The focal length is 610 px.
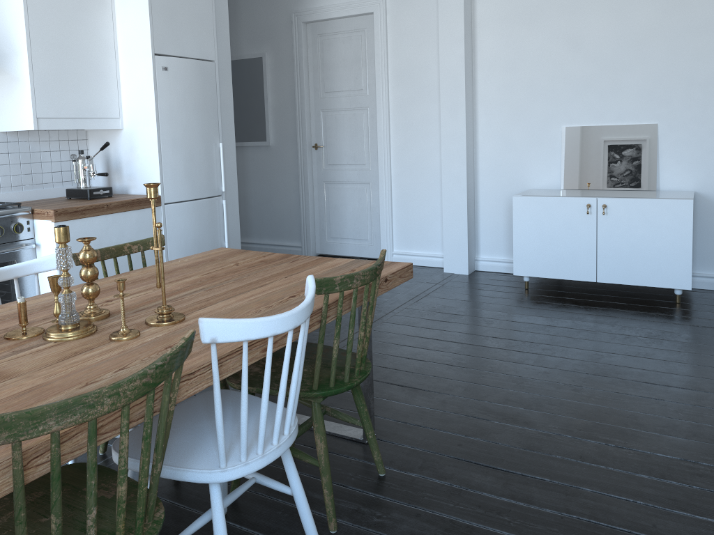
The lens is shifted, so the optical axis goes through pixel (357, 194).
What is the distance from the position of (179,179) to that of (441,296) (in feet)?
6.87

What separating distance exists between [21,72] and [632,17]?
423 centimetres

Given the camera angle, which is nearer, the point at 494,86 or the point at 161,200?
the point at 161,200

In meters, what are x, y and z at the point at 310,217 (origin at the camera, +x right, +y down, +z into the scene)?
(-0.47, 0.24, 6.24)

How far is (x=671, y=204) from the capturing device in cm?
413

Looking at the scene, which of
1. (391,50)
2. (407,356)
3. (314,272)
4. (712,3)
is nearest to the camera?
(314,272)

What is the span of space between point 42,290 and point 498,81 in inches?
147

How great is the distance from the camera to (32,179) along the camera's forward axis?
405cm

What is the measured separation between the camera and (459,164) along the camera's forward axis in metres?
5.21

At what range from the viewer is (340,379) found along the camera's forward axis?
6.62 feet

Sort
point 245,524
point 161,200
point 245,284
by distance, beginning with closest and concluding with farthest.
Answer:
point 245,524
point 245,284
point 161,200

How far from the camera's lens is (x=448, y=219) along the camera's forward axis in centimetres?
531

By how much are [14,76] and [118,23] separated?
77 centimetres

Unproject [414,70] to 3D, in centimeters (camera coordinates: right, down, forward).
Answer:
(52, -112, 554)

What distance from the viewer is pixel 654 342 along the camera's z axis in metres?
3.50

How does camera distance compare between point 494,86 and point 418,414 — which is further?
point 494,86

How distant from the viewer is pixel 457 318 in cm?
408

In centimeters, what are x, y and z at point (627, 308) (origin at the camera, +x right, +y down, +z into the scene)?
(183, 77, 415)

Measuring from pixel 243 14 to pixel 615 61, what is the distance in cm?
370

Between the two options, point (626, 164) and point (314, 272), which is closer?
point (314, 272)

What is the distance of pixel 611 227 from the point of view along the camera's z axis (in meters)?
4.32

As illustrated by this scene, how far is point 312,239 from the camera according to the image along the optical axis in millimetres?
6279

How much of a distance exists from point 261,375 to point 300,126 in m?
4.31
